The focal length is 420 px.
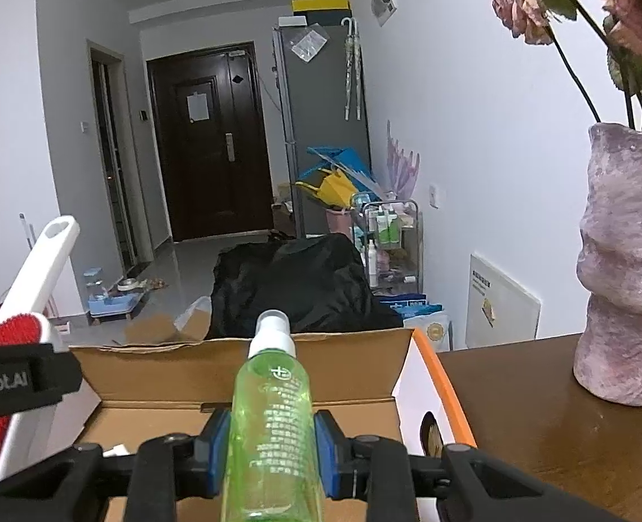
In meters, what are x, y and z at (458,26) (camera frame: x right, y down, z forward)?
(0.446, -0.748, 1.126)

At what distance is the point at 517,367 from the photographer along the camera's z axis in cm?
38.4

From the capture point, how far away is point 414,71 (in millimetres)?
1646

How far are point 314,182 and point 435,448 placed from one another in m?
2.468

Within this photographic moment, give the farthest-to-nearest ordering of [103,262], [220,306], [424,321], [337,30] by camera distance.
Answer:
[103,262] > [337,30] > [424,321] > [220,306]

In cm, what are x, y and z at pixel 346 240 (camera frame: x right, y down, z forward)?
(8.4, -6.8, 138.3)

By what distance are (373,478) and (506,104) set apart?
3.646 ft

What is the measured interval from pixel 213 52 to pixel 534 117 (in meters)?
4.018

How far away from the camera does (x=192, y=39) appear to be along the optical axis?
12.832 feet

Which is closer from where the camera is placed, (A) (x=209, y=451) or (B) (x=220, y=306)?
(A) (x=209, y=451)

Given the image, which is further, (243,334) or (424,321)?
(424,321)

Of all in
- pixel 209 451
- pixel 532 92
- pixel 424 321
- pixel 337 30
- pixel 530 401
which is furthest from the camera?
pixel 337 30

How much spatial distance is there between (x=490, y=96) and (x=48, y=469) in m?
1.227

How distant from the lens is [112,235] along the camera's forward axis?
3052 millimetres

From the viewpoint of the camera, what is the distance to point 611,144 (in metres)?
0.271

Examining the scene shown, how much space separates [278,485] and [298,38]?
2878mm

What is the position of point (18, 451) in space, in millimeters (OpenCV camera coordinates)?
(-111, 68, 113)

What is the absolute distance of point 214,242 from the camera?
4.291m

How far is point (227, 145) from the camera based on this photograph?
14.137 feet

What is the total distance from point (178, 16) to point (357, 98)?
2563mm

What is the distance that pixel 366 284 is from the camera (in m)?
1.311

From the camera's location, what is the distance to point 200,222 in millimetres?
4490
